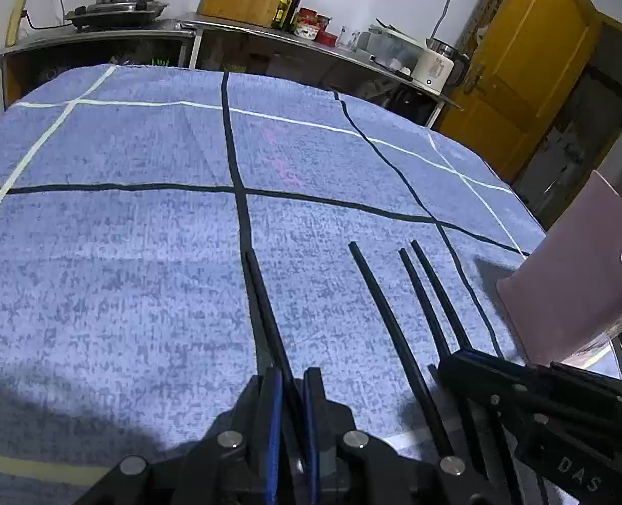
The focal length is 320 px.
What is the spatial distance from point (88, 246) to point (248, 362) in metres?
0.10

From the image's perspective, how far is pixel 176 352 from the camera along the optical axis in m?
0.11

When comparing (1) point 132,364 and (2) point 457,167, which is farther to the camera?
(2) point 457,167

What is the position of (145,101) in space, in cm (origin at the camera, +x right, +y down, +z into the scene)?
(-15.9, -15.7, 25.8)

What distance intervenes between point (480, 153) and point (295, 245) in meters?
1.79

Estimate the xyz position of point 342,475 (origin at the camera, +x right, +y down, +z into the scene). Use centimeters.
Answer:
(0.9, 5.4, 6.3)

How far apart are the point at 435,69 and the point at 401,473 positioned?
1386mm

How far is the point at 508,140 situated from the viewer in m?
1.52

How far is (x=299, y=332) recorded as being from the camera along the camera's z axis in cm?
14.1

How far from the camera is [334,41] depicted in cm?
120.3

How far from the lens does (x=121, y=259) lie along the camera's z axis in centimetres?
13.1

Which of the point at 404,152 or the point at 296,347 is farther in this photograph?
the point at 404,152

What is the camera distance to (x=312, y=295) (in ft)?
0.52

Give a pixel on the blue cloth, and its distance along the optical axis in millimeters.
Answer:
(89, 278), 117 millimeters

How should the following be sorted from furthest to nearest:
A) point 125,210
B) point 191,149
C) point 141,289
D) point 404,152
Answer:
point 404,152 → point 191,149 → point 125,210 → point 141,289

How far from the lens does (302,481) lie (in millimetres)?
94

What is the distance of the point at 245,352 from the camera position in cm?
12.4

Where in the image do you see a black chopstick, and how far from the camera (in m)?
(266, 303), 0.145 m

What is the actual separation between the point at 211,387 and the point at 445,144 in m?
0.55
